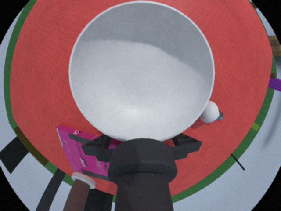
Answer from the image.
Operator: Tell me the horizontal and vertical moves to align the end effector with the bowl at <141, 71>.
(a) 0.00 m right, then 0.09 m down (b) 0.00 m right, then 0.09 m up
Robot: b
